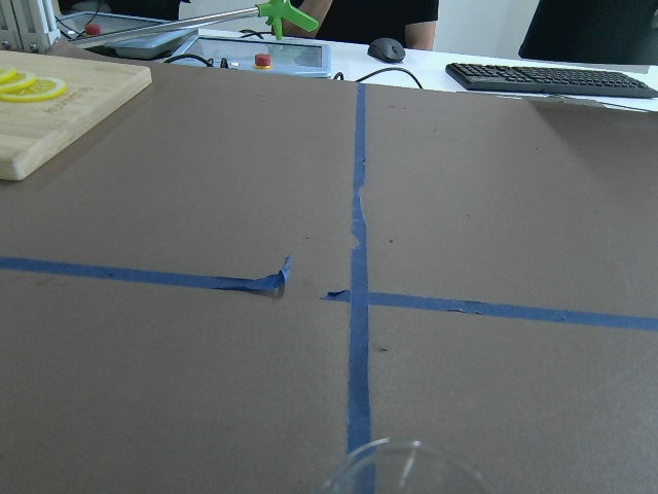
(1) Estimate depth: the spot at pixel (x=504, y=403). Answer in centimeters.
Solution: approximately 21.4 cm
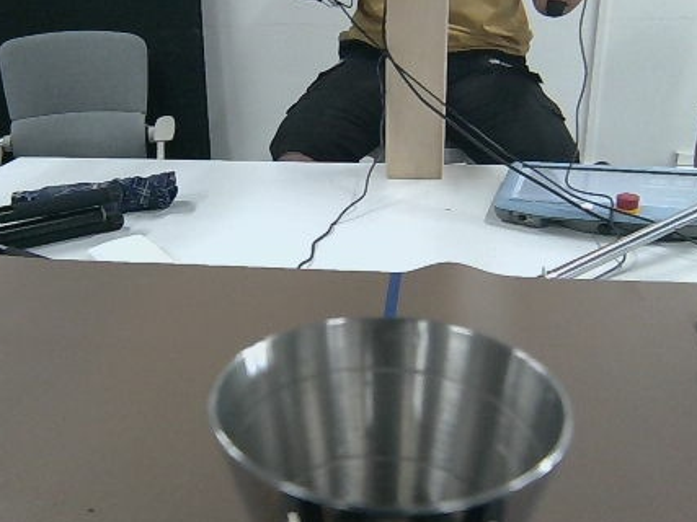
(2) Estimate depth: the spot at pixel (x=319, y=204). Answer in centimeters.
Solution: approximately 115.7 cm
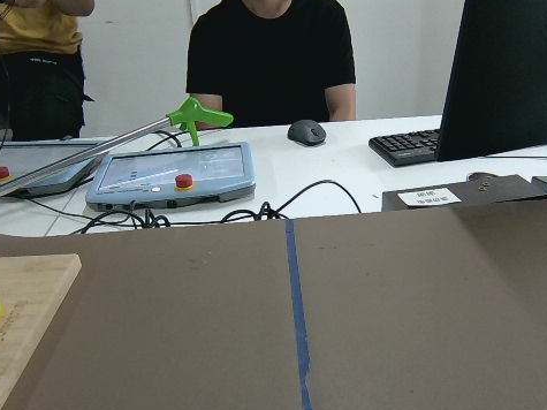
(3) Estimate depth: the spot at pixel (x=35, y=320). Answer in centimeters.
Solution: approximately 48.6 cm
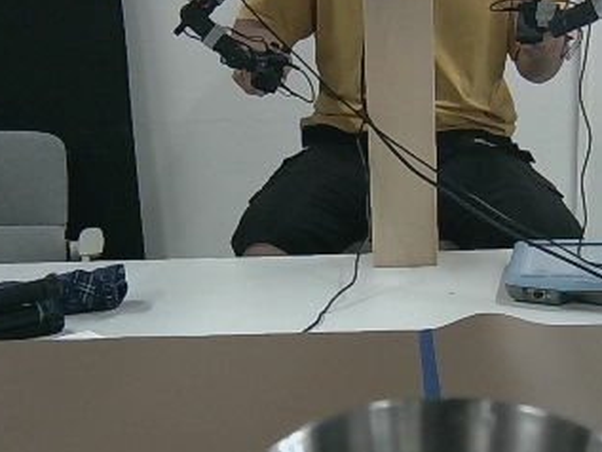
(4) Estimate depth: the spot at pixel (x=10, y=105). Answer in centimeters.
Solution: approximately 241.9 cm
